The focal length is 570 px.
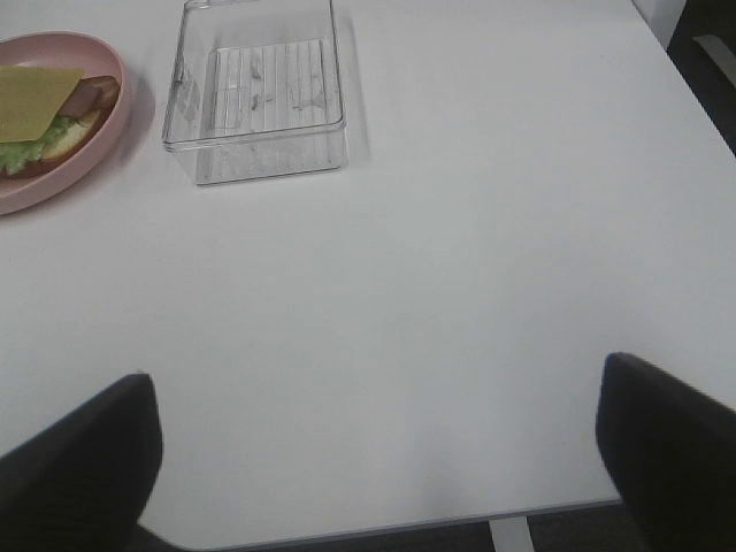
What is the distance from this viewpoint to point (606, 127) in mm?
448

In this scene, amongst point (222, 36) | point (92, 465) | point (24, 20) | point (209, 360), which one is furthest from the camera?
point (24, 20)

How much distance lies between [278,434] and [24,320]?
0.197 meters

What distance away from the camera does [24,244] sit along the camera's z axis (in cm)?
42.8

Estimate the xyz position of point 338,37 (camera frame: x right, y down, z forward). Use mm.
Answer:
(-28, -204, 543)

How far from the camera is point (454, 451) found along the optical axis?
317 millimetres

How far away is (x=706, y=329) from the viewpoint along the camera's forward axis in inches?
13.61

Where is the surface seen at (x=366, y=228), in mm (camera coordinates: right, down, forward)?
(-2, -19, 410)

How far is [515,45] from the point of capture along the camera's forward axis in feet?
1.683

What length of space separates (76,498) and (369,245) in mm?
318

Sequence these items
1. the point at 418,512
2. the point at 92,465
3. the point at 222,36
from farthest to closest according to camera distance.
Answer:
the point at 222,36 > the point at 418,512 > the point at 92,465

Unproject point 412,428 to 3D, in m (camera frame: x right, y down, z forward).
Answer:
(0.025, 0.098, 0.326)

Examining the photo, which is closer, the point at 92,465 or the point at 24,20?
the point at 92,465

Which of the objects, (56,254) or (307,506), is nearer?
(307,506)

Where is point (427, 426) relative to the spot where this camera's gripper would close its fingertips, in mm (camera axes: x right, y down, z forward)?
(33, 66, 206)

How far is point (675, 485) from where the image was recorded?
9.4cm

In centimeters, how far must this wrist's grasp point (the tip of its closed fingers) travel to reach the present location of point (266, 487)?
22.4

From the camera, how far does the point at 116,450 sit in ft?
0.333

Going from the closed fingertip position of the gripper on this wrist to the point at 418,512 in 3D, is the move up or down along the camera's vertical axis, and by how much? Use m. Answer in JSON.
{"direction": "down", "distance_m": 0.103}

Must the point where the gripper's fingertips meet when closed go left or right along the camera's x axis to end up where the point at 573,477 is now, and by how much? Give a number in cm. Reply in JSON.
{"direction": "right", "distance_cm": 10.7}

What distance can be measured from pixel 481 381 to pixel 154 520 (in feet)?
0.638

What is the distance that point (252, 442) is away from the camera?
32.9cm

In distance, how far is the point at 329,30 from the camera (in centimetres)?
54.6

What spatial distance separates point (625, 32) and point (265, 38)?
325 mm

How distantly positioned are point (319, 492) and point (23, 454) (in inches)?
9.68

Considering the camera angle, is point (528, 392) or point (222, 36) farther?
point (222, 36)

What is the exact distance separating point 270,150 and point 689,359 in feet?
0.995
